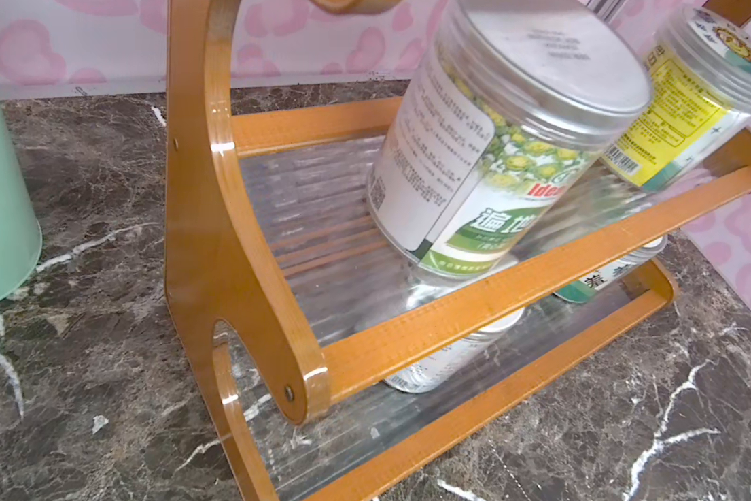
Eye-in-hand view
1. What does the white-lidded jar at <529, 85> measure across? A rough figure will do.
3 inches
2. Report the depth value at the white-lidded jar at <529, 85>. A rough figure will do.
6 inches
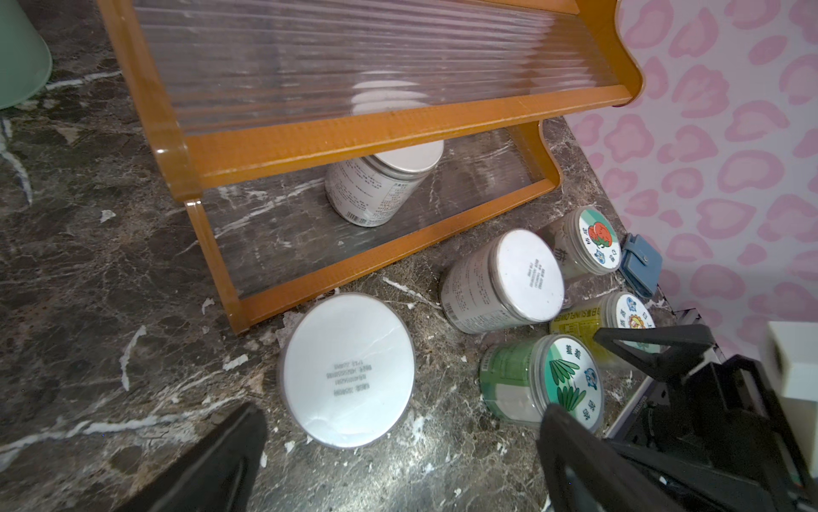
3. Report the depth value at the blue wallet at <640, 267>. A rough figure will do.
20 inches
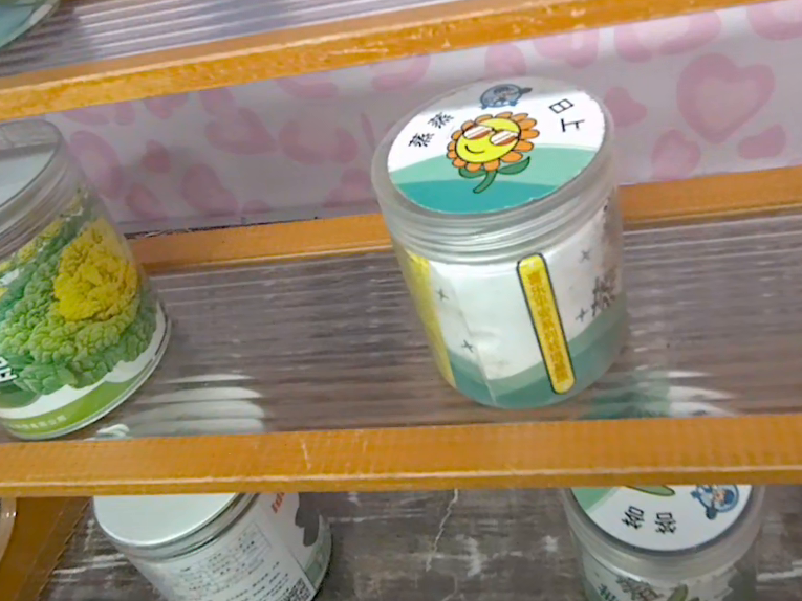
4. Report the depth value at the sunflower-lid jar at <493, 172>. A rough figure will do.
9 inches
